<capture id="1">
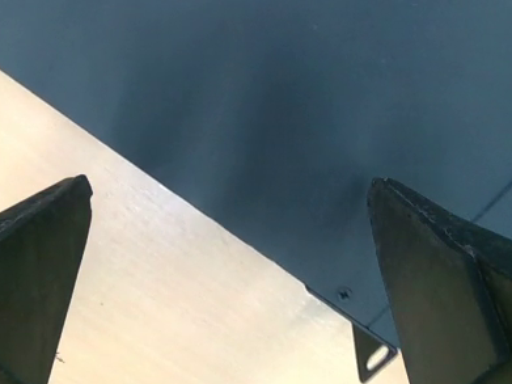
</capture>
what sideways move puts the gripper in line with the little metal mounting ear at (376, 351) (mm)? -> 54 millimetres right
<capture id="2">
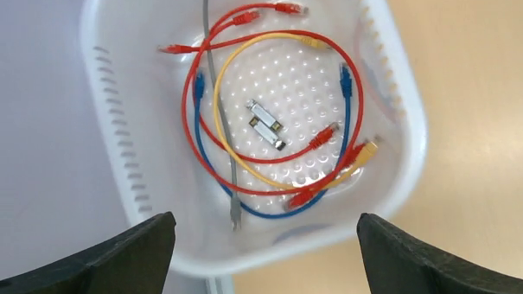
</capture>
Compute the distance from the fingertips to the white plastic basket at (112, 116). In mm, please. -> 270 millimetres
